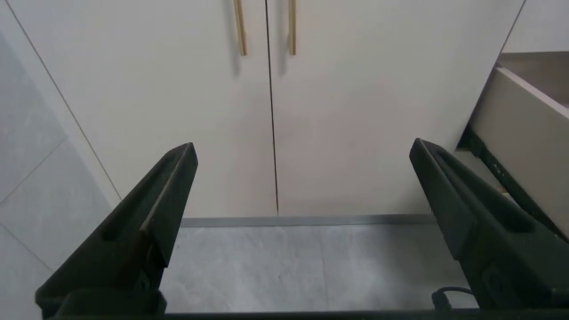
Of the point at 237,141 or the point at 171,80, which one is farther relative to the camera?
the point at 237,141

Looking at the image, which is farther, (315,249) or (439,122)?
(315,249)

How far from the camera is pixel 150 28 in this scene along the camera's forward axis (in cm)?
46.0

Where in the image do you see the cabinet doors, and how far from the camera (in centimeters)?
(356, 89), 53.1 centimeters

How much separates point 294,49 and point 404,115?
260 mm

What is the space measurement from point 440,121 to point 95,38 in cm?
64.6

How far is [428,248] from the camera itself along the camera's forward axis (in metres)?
0.804

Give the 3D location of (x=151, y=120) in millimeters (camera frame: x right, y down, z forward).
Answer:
(-258, -91, 572)

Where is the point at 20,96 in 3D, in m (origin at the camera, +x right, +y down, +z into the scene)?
(-0.453, -0.122, 0.495)

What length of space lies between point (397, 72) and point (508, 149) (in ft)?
0.762

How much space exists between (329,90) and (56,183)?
563 mm

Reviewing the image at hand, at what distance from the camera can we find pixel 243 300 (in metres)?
0.710

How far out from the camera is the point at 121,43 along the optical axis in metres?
0.475

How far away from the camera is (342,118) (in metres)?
0.573

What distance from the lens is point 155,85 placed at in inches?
20.65

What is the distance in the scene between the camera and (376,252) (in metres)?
0.797

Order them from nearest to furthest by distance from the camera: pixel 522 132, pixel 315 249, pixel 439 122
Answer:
1. pixel 522 132
2. pixel 439 122
3. pixel 315 249

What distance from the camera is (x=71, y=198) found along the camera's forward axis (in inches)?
23.92
